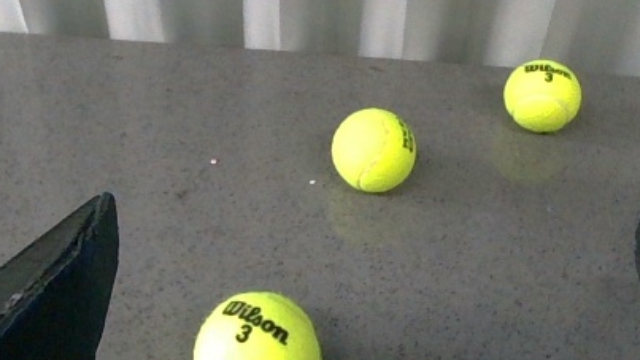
1. Move the end effector until it points at the ball @ [256, 344] — how far in each direction, sideways and vertical? (in inches) No need to be exact. Use a full sentence.
To point right at the ball @ [256, 344], I need to shift 1 in left and 8 in down.
2. Distance of the ball @ [256, 344] from the lens? (in inches) No need to be exact. Use a full sentence.
Relative to the camera, the ball @ [256, 344] sits at a depth of 13 in.
